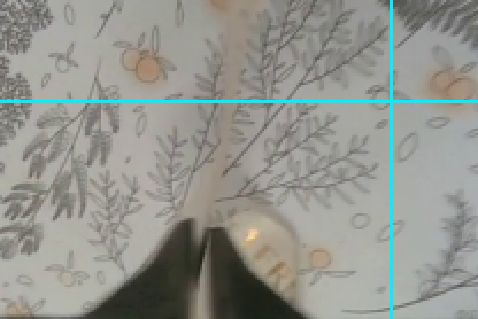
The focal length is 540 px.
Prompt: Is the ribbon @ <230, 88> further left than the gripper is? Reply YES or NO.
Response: NO

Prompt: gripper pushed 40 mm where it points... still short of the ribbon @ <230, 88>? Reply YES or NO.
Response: YES

